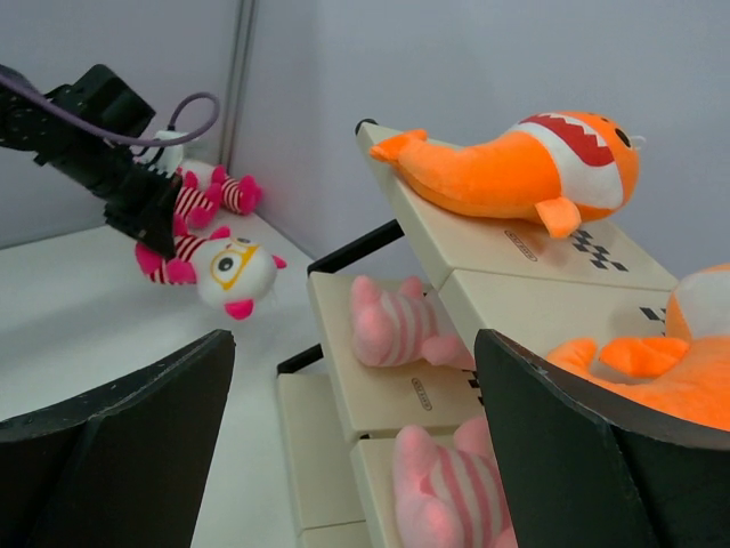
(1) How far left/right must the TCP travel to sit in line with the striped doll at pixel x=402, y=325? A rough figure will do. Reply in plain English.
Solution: Just about 4 cm right.
